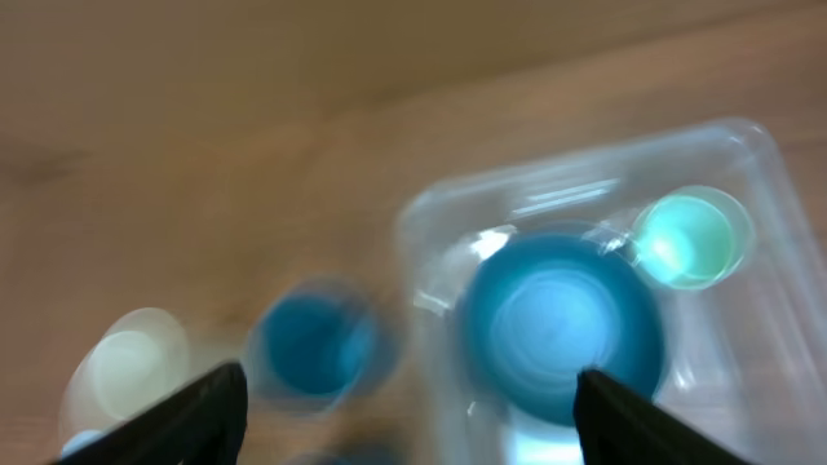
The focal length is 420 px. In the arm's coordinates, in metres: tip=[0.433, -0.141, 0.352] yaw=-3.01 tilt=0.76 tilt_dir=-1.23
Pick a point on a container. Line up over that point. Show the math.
Container: at (744, 324)
Where the gripper would land: (477, 361)
Gap right in the picture ≈ 0.253 m
Gap up in the picture ≈ 0.036 m
Picture right, in the arm's axes = (cos(yaw), sin(yaw)) = (cos(-3.01), sin(-3.01)) = (-0.991, -0.131)
Picture up, in the arm's axes = (-sin(yaw), cos(yaw)) = (0.131, -0.991)
Move = gap right · picture right + gap up · picture up = 0.253 · (-0.991, -0.131) + 0.036 · (0.131, -0.991) = (-0.246, -0.069) m
Target = tip + move = (0.433, -0.141) + (-0.246, -0.069) = (0.187, -0.210) m
Length of the move = √((-0.246)² + (-0.069)²) = 0.255 m
Lined up already (within 0.02 m)? 0.255 ≥ 0.02, so no
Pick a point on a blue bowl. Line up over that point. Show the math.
Blue bowl: at (561, 317)
Where the gripper would land: (477, 361)
Gap right in the picture ≈ 0.080 m
Gap up in the picture ≈ 0.043 m
Picture right, in the arm's axes = (cos(yaw), sin(yaw)) = (cos(-3.01), sin(-3.01)) = (-0.991, -0.131)
Picture up, in the arm's axes = (-sin(yaw), cos(yaw)) = (0.131, -0.991)
Move = gap right · picture right + gap up · picture up = 0.080 · (-0.991, -0.131) + 0.043 · (0.131, -0.991) = (-0.074, -0.053) m
Target = tip + move = (0.433, -0.141) + (-0.074, -0.053) = (0.359, -0.194) m
Length of the move = √((-0.074)² + (-0.053)²) = 0.091 m
Lined up already (within 0.02 m)? 0.091 ≥ 0.02, so no
